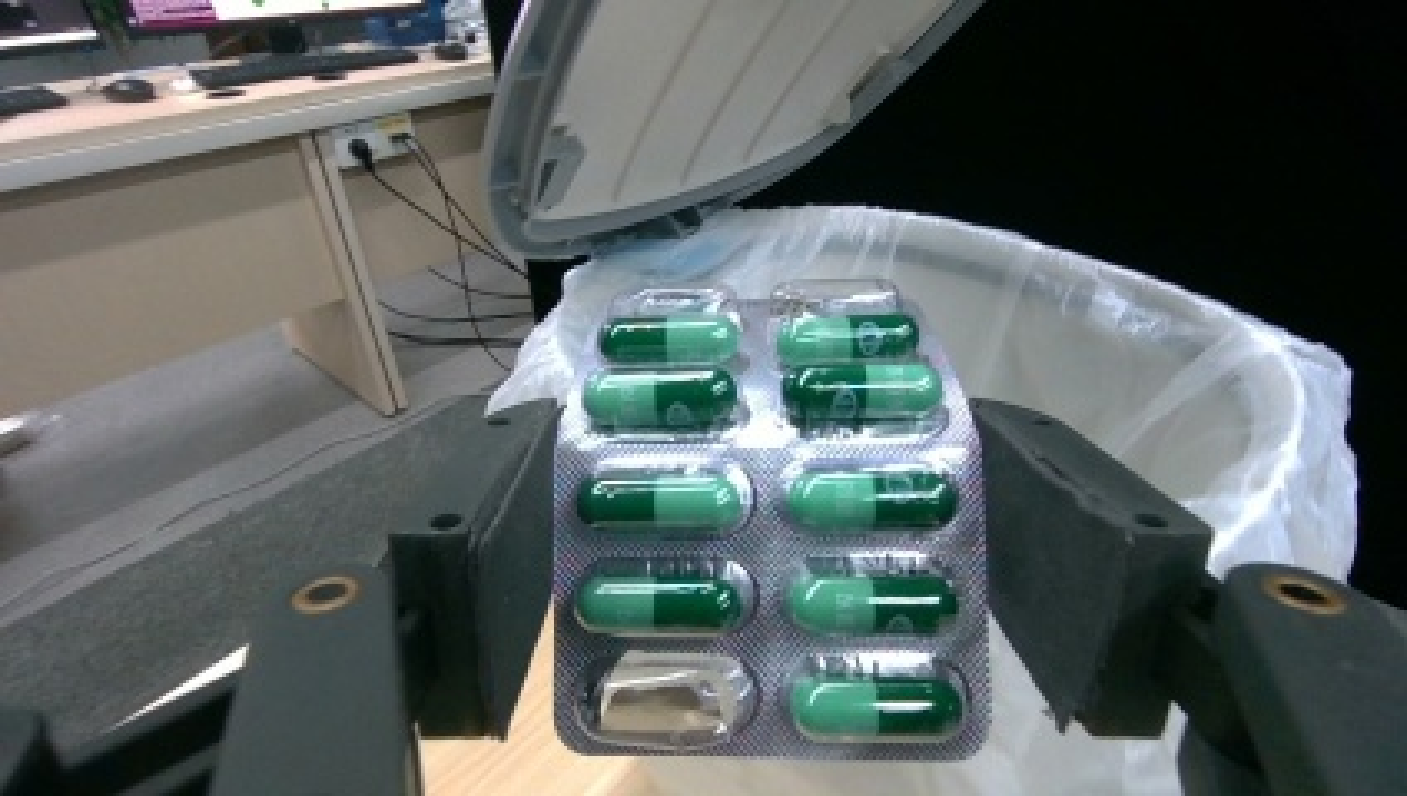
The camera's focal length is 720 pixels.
**For my lab report, what is the width of the pill pack? (in millimetres) No need to be exact. Number only.**
54

**Could you estimate how far the pill pack is from the camera? (in millimetres) No need to be exact. Number only.**
91

